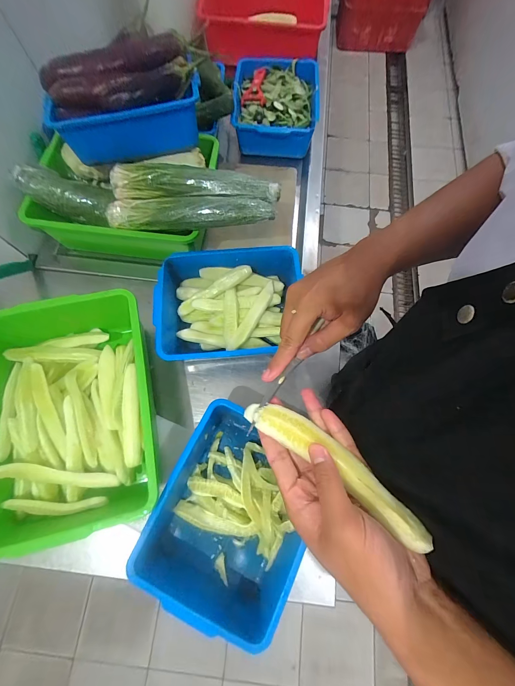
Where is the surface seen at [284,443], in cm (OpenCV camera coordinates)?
(2.7, 10.0, 27.8)

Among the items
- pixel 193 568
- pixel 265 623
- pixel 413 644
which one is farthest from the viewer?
pixel 193 568

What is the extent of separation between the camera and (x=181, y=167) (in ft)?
1.830

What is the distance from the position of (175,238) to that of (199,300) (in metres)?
0.140

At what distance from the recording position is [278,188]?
569 mm

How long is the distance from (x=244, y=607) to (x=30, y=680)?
1.400 m

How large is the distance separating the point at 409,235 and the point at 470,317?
15.8cm

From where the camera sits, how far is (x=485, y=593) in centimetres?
18.0

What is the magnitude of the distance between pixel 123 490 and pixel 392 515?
48.0cm

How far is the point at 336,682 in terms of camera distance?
112.9 centimetres

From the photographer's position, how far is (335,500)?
223 mm

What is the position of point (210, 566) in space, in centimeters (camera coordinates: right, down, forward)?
(-8.3, 39.4, 49.5)

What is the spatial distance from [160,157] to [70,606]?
5.664ft

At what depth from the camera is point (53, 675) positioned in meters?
1.110

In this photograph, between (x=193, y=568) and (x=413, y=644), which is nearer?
(x=413, y=644)

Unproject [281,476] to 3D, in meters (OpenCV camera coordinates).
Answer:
(0.022, 0.125, 0.262)

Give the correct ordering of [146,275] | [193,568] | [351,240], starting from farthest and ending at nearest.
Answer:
[351,240] → [146,275] → [193,568]

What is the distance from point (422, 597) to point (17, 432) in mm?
627

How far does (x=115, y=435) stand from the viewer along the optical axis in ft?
1.734

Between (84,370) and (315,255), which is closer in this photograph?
(84,370)

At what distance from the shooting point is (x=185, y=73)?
20.24 inches

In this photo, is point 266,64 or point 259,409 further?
point 266,64

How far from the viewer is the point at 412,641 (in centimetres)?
20.1
